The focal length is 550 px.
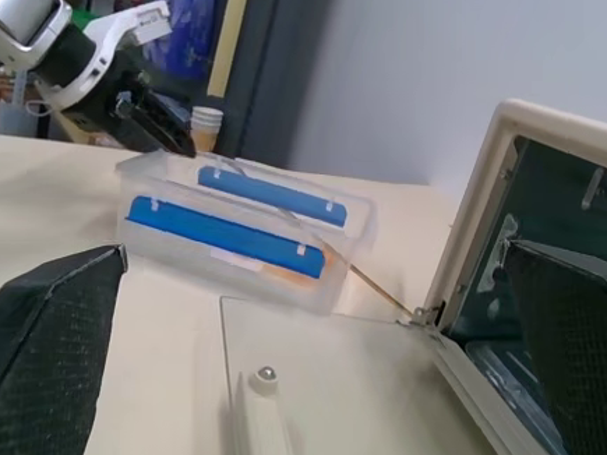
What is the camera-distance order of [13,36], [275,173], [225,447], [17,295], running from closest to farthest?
[17,295], [225,447], [13,36], [275,173]

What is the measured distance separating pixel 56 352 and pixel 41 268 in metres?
0.015

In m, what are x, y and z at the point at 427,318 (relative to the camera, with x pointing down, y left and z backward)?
(0.060, -0.081, -0.364)

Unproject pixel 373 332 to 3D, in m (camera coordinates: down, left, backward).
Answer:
(0.077, -0.051, -0.409)

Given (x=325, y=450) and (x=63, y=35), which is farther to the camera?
(x=63, y=35)

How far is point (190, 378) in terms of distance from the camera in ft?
1.005

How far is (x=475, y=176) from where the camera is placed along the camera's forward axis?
34.3 centimetres

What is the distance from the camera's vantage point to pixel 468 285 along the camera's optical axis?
35.5cm

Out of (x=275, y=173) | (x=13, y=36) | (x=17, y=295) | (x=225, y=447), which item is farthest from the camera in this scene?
(x=275, y=173)

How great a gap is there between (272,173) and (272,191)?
0.027m

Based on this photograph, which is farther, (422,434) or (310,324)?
(310,324)

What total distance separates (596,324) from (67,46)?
0.377 m

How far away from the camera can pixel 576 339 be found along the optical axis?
0.257 feet

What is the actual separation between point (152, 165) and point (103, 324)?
36.9 cm

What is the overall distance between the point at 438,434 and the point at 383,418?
3.2 centimetres

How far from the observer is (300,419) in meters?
0.296

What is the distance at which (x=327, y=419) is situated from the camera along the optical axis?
0.301 m

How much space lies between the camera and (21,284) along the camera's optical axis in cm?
7.4

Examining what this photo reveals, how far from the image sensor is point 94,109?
1.296 feet

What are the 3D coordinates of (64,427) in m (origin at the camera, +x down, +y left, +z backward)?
(0.027, 0.032, -0.074)

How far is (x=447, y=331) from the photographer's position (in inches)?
14.34

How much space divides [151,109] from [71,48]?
0.073 meters

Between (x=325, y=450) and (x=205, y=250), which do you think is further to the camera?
(x=205, y=250)
